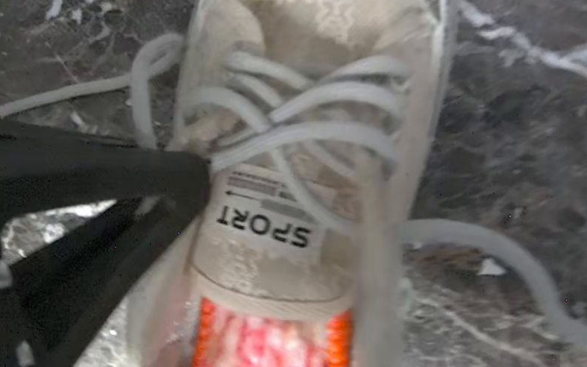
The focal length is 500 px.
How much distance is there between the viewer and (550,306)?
0.669 feet

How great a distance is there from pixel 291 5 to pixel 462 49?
7.6cm

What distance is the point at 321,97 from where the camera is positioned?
15.4 centimetres

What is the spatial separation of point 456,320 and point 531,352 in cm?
2.6

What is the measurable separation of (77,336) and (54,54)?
0.158 meters

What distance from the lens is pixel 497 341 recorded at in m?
0.204

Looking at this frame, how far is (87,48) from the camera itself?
0.225 metres

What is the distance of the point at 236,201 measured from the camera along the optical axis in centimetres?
15.6

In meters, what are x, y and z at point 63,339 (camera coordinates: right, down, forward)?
(-0.055, 0.035, 0.114)

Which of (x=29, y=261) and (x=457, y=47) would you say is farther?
(x=457, y=47)

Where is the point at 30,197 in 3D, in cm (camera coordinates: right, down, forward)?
(-5.4, 0.3, 9.6)

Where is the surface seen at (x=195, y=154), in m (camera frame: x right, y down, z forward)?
(-0.030, -0.008, 0.145)

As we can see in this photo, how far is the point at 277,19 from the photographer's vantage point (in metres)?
0.176

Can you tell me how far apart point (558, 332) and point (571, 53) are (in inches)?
3.77

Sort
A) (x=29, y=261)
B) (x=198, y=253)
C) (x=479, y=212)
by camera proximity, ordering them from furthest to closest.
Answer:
(x=479, y=212) → (x=198, y=253) → (x=29, y=261)

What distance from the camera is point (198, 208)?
0.148 meters

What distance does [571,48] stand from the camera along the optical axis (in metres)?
0.209

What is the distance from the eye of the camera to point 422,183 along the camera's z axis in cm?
21.0

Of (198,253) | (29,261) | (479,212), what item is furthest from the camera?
(479,212)

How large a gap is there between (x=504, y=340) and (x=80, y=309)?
0.155m

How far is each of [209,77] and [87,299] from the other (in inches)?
3.04

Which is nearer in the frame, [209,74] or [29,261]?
[29,261]
